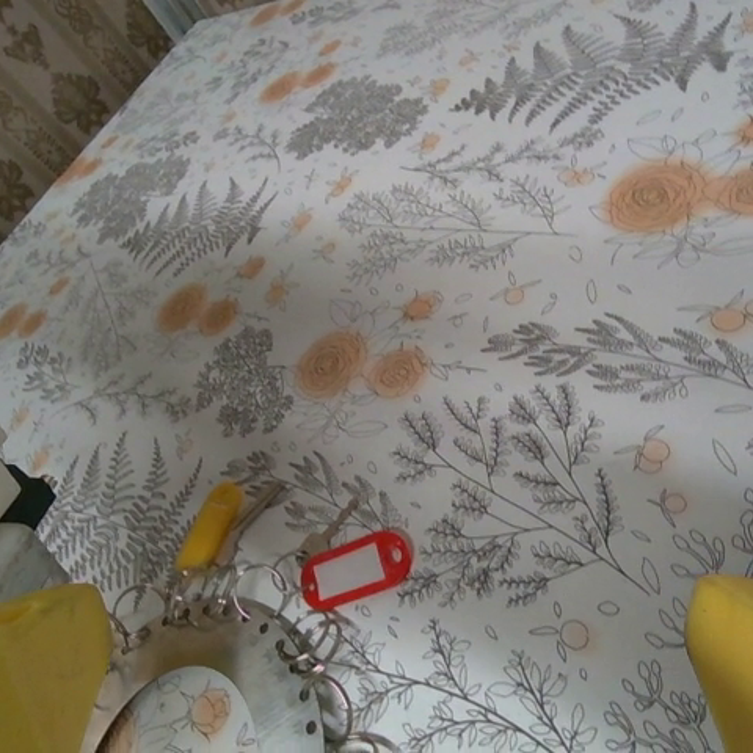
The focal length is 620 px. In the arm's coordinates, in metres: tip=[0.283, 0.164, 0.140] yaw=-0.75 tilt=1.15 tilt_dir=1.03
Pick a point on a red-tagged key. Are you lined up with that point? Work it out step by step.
Red-tagged key: pixel (374, 563)
Where the gripper would land, going straight down: (577, 726)
Error right in the picture ≈ -0.067 m
Error up in the picture ≈ 0.062 m
Picture right, in the arm's axes = (cos(yaw), sin(yaw)) = (cos(-0.75), sin(-0.75)) = (0.732, -0.682)
Picture up, in the arm's axes = (-sin(yaw), cos(yaw)) = (0.682, 0.732)
Move = error right · picture right + error up · picture up = -0.067 · (0.732, -0.682) + 0.062 · (0.682, 0.732) = (-0.007, 0.091) m
Goal = tip + move = (0.283, 0.164) + (-0.007, 0.091) = (0.276, 0.255) m
Length of the move = √((-0.007)² + 0.091²) = 0.091 m
Lined up (within 0.02 m)? 0.091 ≥ 0.02, so no
